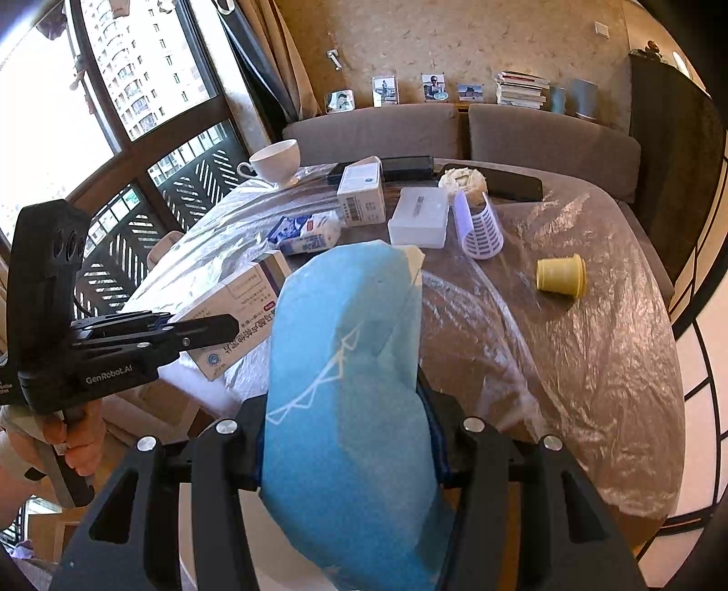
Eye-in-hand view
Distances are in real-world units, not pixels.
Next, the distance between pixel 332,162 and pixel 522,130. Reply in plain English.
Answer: Measured in 3D, the distance from pixel 332,162 to pixel 522,130 is 97 cm.
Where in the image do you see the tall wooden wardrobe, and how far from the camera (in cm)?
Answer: I can't find the tall wooden wardrobe in this picture.
